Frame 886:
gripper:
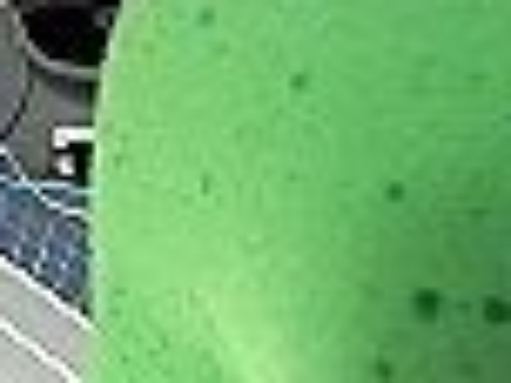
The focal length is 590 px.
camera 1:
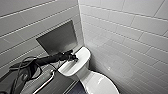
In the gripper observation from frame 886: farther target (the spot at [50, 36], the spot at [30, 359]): The spot at [30, 359]
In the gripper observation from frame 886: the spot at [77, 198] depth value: 20 in
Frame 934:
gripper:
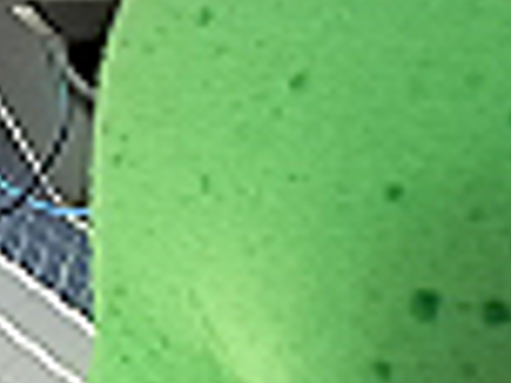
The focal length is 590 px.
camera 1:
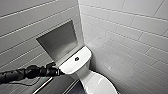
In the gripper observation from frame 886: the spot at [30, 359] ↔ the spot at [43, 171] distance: 26 in
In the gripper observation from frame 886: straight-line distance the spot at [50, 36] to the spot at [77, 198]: 6 in
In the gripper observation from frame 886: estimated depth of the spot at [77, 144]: 19 in
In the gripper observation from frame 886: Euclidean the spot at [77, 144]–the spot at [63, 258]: 24 in
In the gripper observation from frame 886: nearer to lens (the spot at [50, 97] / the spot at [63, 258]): The spot at [50, 97]
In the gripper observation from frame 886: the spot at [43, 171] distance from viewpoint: 20 in
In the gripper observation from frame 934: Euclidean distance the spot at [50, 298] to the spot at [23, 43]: 30 in
